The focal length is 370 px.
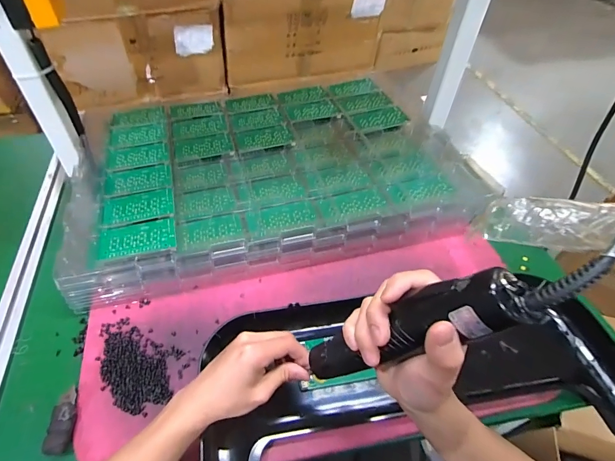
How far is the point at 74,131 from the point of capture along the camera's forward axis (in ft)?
2.17

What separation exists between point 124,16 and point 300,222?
2.888ft

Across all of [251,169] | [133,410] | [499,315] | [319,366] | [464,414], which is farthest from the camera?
[251,169]

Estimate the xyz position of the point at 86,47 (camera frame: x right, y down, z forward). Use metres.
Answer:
(-0.643, -0.535, 1.012)

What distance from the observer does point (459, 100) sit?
2552 mm

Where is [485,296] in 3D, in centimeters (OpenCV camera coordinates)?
(10.4, 3.9, 23.3)

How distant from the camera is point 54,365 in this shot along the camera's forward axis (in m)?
0.45

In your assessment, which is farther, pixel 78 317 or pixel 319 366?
pixel 78 317

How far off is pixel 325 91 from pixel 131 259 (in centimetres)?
55.9

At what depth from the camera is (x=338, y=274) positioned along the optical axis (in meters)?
0.57

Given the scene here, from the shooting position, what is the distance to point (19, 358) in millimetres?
453

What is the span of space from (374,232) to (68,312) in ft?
1.53

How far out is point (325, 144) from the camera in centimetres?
70.5

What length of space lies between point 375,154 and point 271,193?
0.21 m

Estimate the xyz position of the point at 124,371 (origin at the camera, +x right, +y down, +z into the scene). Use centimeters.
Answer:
(-23.1, 17.7, 44.2)

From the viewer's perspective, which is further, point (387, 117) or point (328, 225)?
point (387, 117)

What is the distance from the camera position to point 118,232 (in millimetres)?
517

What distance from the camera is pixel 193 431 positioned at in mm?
355

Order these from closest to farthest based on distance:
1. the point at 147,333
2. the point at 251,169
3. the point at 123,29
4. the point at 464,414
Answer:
the point at 464,414 → the point at 147,333 → the point at 251,169 → the point at 123,29

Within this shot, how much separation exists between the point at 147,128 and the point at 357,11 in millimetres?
823

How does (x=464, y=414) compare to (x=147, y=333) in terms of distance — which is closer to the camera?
(x=464, y=414)

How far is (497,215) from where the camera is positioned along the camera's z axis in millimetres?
250

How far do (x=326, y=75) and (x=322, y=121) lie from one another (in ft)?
2.08
